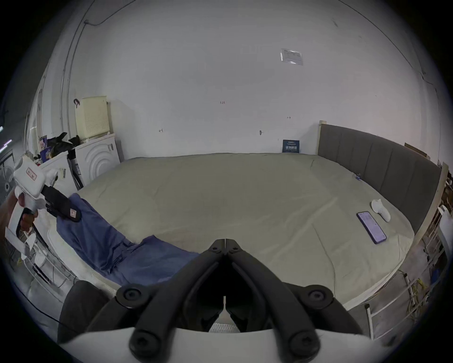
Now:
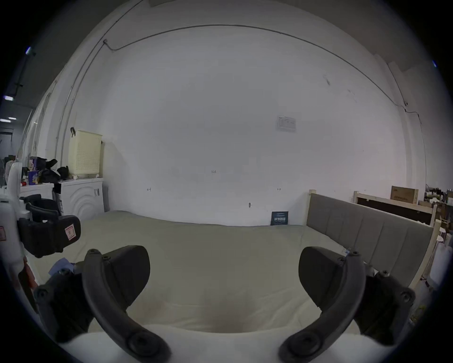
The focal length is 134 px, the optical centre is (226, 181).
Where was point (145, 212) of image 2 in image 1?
[159, 153]
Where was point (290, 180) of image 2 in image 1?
[300, 110]
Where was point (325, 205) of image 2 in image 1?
[335, 134]
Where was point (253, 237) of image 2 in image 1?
[265, 160]
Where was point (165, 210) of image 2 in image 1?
[178, 146]
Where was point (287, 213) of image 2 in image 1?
[298, 142]
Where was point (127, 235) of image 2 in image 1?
[144, 171]
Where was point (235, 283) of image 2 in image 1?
[248, 190]
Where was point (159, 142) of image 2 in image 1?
[164, 85]
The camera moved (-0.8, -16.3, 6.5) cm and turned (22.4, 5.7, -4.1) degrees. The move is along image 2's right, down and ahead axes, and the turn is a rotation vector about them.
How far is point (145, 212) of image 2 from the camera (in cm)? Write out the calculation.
Match in image 1: (159, 153)
Lens distortion: too large to triangulate
Depth ≈ 119.6 cm
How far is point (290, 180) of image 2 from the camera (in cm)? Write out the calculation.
Match in image 1: (300, 110)
Lens distortion: too large to triangulate
Depth ≈ 118.6 cm
